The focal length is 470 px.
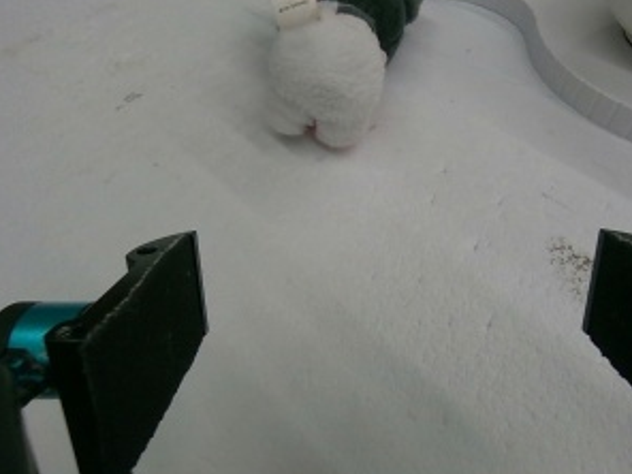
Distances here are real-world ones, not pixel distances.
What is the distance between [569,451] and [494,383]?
0.027 m

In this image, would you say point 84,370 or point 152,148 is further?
point 152,148

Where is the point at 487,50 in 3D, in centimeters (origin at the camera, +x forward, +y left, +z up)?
(26.0, -9.9, 10.8)

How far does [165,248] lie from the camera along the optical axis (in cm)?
8.8

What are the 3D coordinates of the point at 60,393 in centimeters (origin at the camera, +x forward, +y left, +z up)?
(6.5, 3.5, -2.1)

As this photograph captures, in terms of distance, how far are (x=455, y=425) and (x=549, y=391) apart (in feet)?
0.107

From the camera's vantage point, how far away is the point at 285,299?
167 mm

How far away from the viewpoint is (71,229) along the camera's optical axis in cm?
19.2

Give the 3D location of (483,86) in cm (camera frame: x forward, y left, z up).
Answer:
(23.9, -8.9, 8.0)

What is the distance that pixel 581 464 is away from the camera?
12.8 cm

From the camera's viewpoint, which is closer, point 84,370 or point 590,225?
point 84,370

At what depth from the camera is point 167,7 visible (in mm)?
302

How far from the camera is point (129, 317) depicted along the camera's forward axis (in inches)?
2.90

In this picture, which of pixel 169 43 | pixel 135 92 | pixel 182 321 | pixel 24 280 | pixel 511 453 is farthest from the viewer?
pixel 169 43

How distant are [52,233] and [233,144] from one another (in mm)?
84

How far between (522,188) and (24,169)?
0.220 meters

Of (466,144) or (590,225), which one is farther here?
(466,144)

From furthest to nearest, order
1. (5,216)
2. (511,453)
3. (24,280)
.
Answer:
(5,216) > (24,280) > (511,453)

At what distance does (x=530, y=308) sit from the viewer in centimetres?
15.9

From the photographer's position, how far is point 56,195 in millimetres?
204

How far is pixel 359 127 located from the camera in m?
0.199

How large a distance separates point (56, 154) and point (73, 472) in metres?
0.146

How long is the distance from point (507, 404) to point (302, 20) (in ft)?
0.508
